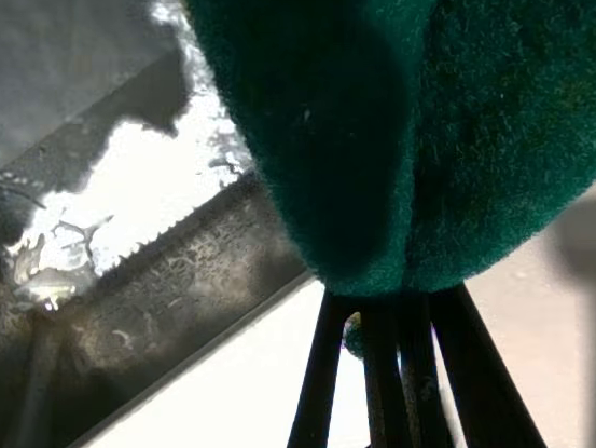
1. Compared to pixel 271,330, how much farther from the lens is pixel 178,87?
18.0 centimetres
2. What's the camera's distance to pixel 266,398?
36.1 centimetres
3. How much distance lies between pixel 181,147 and pixel 86,426, point to point?
25.2 centimetres
4. I'd like to know the distance between pixel 17,11 and pixel 271,330.
30.1 centimetres
5. How long would a straight line from pixel 178,87 to pixel 266,398 be?
27.2 centimetres
